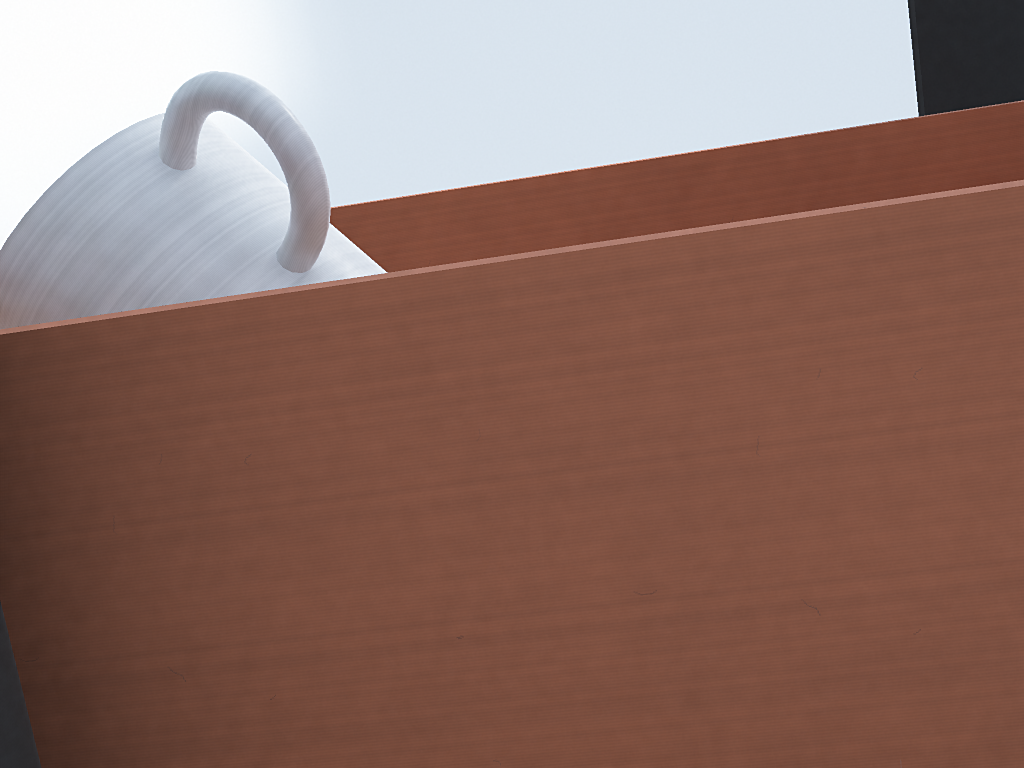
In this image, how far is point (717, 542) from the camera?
0.777 feet

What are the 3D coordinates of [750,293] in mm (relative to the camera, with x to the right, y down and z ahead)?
(41, -15, 227)

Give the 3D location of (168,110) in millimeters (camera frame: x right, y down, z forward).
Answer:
(-87, -69, 338)

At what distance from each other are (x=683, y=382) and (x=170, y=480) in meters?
0.10

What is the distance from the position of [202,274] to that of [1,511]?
0.10 metres

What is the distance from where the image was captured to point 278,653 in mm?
251

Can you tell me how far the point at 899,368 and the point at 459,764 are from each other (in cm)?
10.9

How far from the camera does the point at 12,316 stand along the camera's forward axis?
346mm

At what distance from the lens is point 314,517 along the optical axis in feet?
0.80

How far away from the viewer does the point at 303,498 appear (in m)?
0.24

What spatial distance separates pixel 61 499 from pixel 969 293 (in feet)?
0.55

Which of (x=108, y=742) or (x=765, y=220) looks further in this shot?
(x=108, y=742)

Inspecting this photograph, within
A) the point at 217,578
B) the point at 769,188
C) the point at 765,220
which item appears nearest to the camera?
the point at 765,220

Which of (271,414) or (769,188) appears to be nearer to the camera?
(271,414)

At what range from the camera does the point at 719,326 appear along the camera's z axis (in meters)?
0.23

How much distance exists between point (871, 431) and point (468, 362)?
0.07 meters

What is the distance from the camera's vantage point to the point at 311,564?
246 millimetres

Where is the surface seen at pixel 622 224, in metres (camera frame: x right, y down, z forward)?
(0.043, -0.062, 0.516)

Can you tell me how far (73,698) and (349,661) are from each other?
0.183 ft

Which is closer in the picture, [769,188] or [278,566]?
[278,566]

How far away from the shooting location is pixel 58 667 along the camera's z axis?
0.26 m

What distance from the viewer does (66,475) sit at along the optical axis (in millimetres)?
248

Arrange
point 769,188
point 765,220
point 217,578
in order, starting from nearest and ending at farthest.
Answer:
point 765,220, point 217,578, point 769,188
